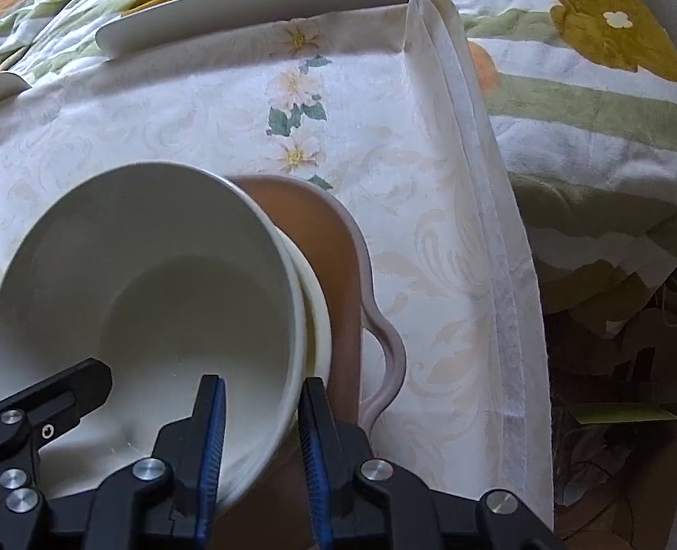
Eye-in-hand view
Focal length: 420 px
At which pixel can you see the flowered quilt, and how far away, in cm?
[561, 59], 44.1 cm

